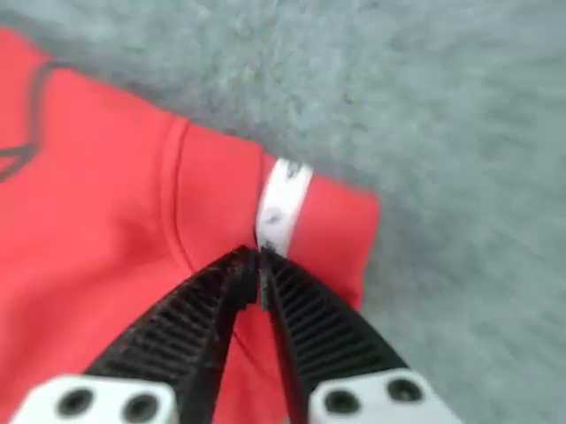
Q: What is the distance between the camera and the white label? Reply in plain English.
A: 0.119 metres or so.
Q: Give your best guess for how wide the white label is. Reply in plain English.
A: Around 0.012 metres, I'd say.
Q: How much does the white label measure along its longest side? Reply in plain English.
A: Looks like 0.027 metres.
